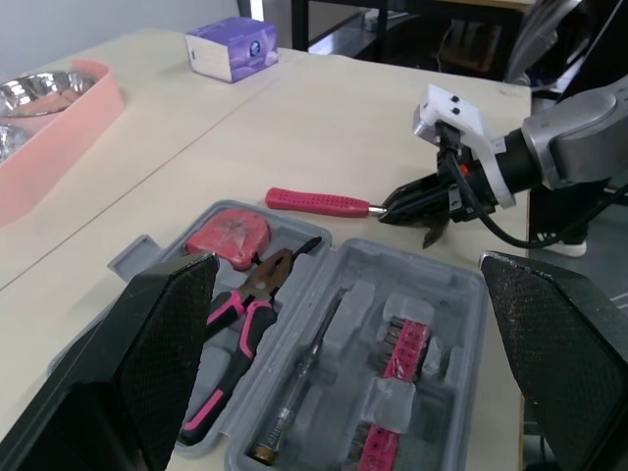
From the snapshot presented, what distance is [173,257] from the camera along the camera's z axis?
1.043 ft

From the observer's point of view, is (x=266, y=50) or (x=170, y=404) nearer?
(x=170, y=404)

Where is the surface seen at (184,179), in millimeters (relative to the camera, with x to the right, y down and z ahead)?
(-140, -57, 422)

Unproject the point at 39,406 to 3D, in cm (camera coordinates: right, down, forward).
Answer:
(-3.8, 2.5, 5.4)

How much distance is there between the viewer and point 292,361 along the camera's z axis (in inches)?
9.88

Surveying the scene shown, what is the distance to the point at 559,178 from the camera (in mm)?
294

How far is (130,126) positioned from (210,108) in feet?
0.355

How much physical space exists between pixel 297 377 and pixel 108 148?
14.75 inches

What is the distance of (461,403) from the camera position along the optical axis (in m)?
0.229

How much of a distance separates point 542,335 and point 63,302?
327 mm

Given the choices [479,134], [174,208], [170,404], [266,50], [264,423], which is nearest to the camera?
[170,404]

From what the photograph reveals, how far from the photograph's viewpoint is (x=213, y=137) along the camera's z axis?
1.602ft

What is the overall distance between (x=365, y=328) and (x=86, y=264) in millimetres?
239

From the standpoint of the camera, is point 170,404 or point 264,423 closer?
point 170,404

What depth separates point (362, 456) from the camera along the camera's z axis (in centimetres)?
20.8

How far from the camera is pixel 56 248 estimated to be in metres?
0.340

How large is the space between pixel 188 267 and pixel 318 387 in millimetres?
188

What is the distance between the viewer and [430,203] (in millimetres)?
340

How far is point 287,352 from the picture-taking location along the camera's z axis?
25.2 centimetres

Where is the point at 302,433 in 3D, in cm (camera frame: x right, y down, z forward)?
(-0.6, 11.8, 22.5)

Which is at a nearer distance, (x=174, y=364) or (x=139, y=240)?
(x=174, y=364)

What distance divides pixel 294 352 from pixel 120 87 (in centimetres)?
53.1

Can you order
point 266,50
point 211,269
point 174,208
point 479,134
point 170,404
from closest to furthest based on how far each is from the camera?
point 170,404, point 211,269, point 479,134, point 174,208, point 266,50
